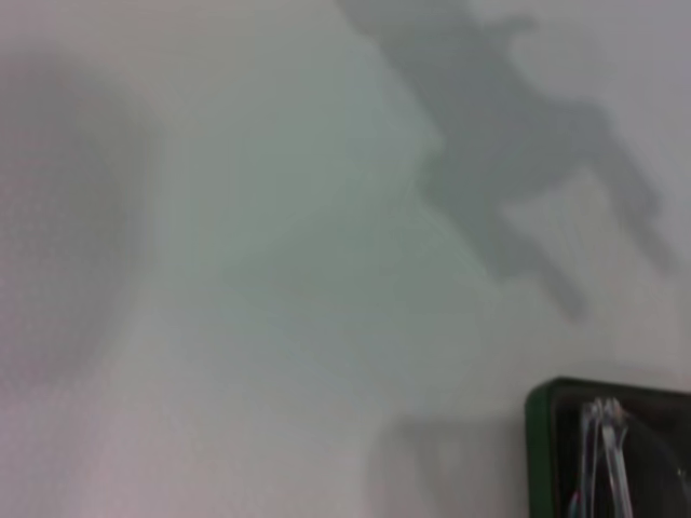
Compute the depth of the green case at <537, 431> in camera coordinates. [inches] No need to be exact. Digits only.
8
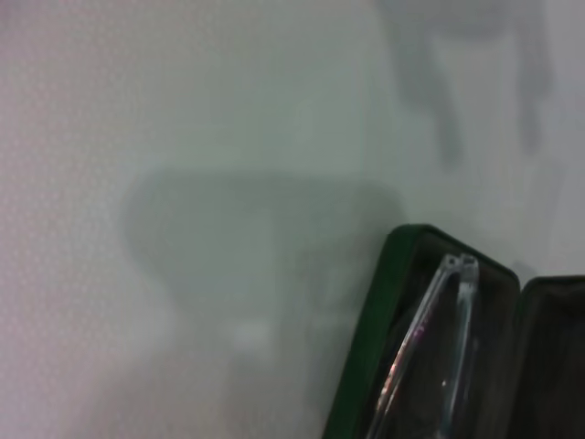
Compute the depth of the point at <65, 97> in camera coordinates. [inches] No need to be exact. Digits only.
5
